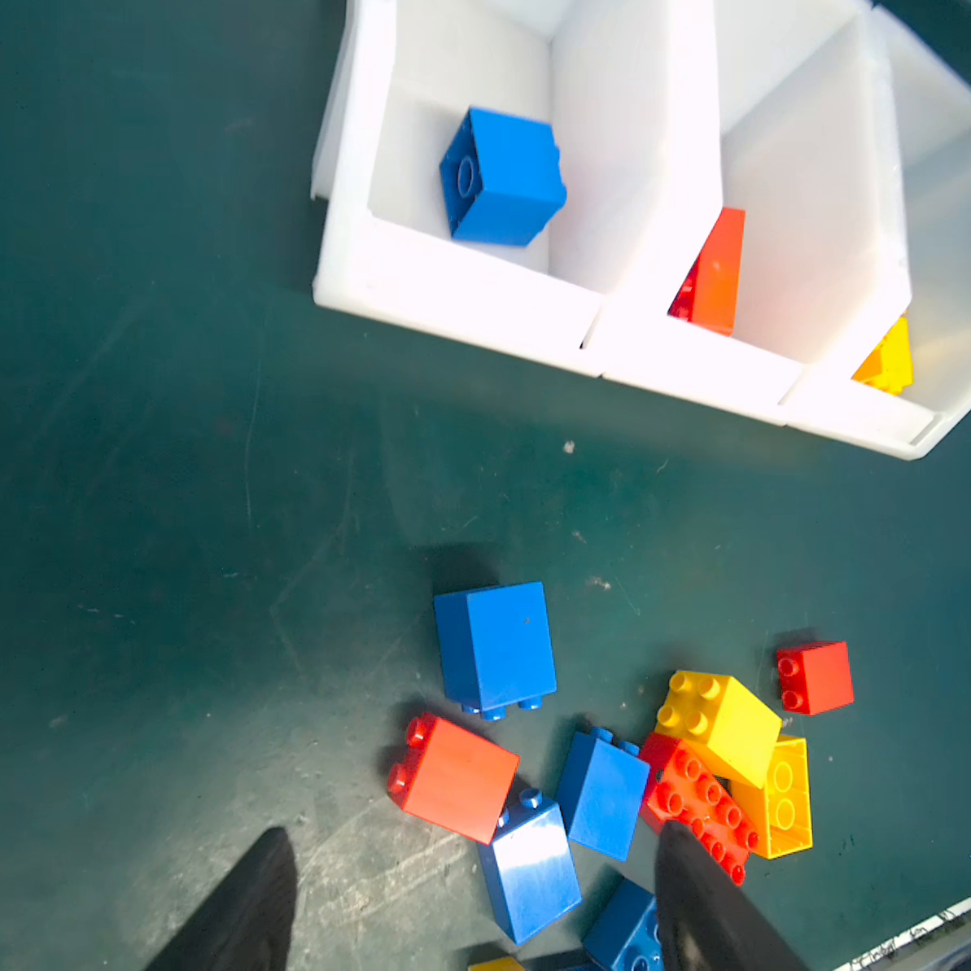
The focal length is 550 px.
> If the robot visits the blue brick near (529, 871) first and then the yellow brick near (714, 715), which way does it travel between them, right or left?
right
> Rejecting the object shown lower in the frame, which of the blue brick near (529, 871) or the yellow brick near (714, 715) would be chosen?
the yellow brick
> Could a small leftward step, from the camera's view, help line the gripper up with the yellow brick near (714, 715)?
no
